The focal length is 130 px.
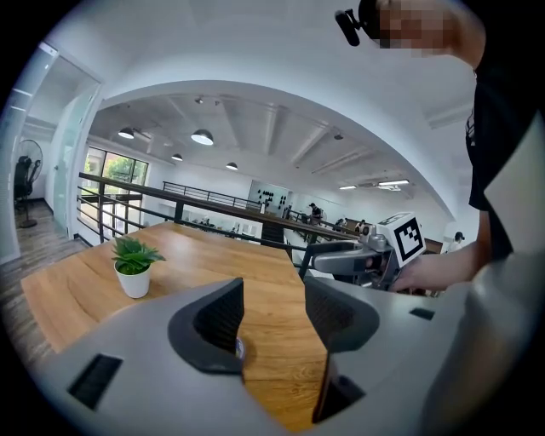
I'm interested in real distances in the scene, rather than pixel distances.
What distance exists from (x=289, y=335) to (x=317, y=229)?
0.97 m

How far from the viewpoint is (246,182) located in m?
6.09

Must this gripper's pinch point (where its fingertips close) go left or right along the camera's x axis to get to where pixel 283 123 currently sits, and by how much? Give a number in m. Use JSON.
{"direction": "right", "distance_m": 0.302}

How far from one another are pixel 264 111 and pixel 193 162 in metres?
4.57

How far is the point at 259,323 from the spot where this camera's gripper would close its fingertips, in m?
0.35

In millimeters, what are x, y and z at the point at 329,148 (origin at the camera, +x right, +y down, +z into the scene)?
(1908, -2302, 3862)

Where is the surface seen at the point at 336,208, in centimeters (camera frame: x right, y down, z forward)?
(342.6, -44.2, 655.9)

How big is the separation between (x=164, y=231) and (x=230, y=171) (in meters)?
5.84

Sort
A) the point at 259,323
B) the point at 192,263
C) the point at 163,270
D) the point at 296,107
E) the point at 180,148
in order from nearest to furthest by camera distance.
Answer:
the point at 259,323 < the point at 163,270 < the point at 192,263 < the point at 296,107 < the point at 180,148

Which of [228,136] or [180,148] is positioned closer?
[228,136]

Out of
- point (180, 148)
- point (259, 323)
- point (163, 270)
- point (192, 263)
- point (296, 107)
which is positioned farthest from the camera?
point (180, 148)

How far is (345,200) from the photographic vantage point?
6.49 meters

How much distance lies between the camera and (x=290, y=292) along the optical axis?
1.694 ft

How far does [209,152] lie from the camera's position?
5.51 m

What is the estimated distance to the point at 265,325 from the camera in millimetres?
317

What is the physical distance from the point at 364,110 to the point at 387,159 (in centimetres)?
327.8

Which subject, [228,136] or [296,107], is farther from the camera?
[228,136]

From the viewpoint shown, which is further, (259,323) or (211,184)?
(211,184)

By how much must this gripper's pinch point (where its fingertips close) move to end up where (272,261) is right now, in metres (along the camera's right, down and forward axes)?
(-0.013, 0.231, 0.681)

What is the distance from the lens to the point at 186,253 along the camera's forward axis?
56.5cm

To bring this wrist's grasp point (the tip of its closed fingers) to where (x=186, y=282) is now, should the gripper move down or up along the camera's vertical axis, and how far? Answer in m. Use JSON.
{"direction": "down", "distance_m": 0.188}

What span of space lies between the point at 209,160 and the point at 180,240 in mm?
6293

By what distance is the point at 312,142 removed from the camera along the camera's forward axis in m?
3.75

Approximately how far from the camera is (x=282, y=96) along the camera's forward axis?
971 millimetres

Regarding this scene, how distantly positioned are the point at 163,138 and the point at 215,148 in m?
2.41

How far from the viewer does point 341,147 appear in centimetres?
359.5

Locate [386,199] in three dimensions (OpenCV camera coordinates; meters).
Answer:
(4.871, -0.722, 4.499)
